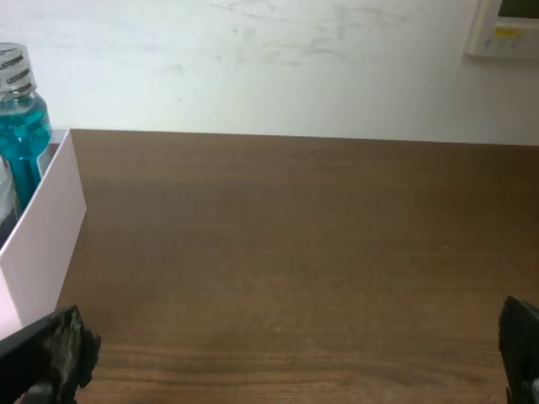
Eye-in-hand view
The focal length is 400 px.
the teal mouthwash bottle at (19,122) left/right of gripper = left
